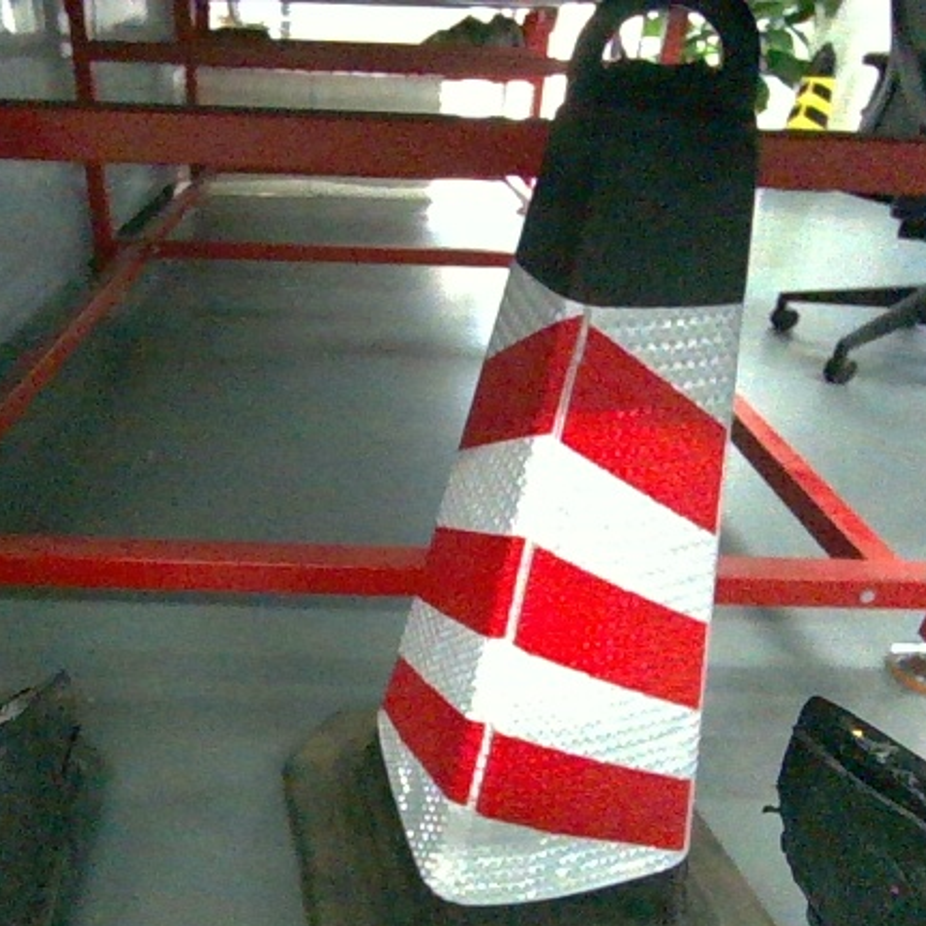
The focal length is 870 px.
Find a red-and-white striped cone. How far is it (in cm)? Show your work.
Position in the image: (539, 719)
Endpoints: (464, 438), (722, 464)
Size in pixels = √((722 − 464)² + (464 − 438)²) = 259 px
Physical size ≈ 15.6 cm
Depth = focal length × physical size / size in pixels = 870 × 15.6 / 259 = 52.4 cm
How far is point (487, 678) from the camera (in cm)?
53.9
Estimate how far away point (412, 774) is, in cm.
64.8
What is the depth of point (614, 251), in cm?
43.6
